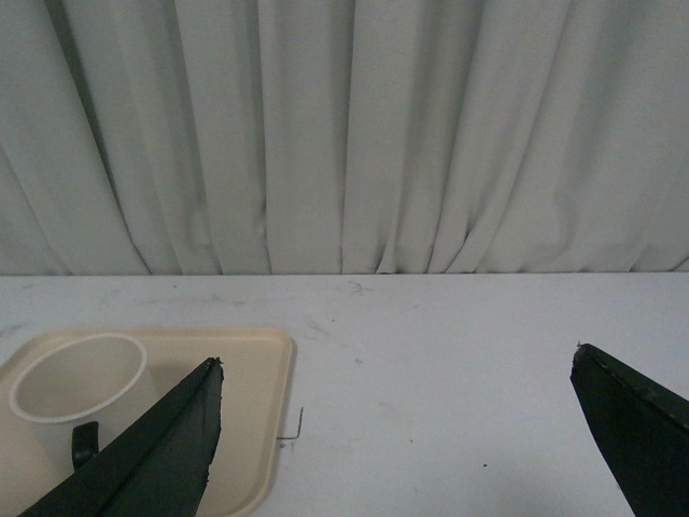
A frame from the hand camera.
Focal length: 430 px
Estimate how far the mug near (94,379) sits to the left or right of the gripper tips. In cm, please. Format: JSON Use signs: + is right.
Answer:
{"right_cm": -21.9}
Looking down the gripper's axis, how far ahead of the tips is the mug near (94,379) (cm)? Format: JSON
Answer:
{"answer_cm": 18.4}
